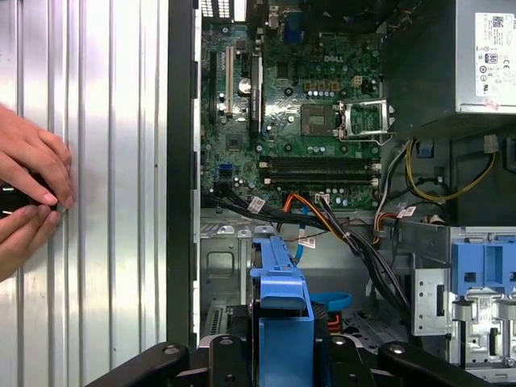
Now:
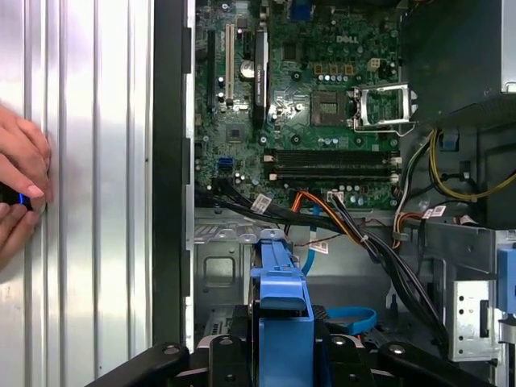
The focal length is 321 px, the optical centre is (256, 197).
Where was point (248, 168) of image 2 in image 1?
[246, 173]
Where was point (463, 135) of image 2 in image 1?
[437, 143]
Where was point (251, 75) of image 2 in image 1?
[248, 91]
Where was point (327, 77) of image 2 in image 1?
[316, 93]
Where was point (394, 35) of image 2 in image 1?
[375, 55]
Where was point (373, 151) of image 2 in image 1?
[356, 158]
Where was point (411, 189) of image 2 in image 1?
[390, 192]
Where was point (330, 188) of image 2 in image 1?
[318, 191]
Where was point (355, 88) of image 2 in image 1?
[341, 102]
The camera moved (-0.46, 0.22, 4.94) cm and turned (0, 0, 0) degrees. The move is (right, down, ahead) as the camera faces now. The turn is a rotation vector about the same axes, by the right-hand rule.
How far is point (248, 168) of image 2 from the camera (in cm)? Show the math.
Match in image 1: (246, 173)
Lens distortion: small
Corrected for the turn = (246, 173) rotated by (0, 0, 0) degrees = (246, 173)
Shift in y = 173 - 168 = 5 px, too small to triangulate
Depth: about 37.1 cm
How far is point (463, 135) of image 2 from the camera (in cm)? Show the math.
Match in image 1: (437, 143)
Lens distortion: small
Corrected for the turn = (437, 143) rotated by (0, 0, 0) degrees = (437, 143)
Shift in x = 437 - 463 = -26 px
Pixels from centre = 437 - 256 = 181 px
Depth = (focal length * move right - pixels from centre * move ahead) / shift = (321 * (-0.46) - 181 * 4.94) / (-26) = (-147.66 - 894.14) / (-26) = -1041.8 / (-26) = 40.1 cm
